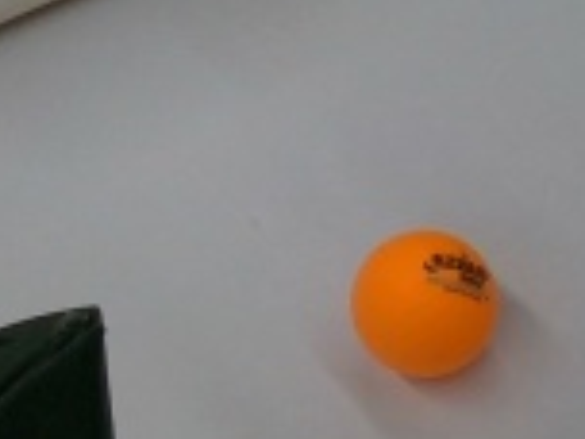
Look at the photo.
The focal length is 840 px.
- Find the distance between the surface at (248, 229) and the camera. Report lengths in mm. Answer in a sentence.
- The range from the camera to the surface at (248, 229) is 281 mm.
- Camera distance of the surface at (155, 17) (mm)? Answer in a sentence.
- Relative to the camera, the surface at (155, 17) sits at a depth of 363 mm.
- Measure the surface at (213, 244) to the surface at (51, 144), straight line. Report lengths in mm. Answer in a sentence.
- Measured in 3D, the distance from the surface at (213, 244) to the surface at (51, 144) is 81 mm.
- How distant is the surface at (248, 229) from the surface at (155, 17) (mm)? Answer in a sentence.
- distance from the surface at (155, 17) to the surface at (248, 229) is roughly 126 mm
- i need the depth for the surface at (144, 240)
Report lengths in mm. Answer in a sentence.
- From where the picture was taken, the surface at (144, 240) is about 284 mm away.
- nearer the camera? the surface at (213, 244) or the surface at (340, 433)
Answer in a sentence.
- Checking the surface at (213, 244) against the surface at (340, 433), the one with less depth is the surface at (340, 433).
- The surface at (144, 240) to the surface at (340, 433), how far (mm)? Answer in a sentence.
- The distance of the surface at (144, 240) from the surface at (340, 433) is about 97 mm.
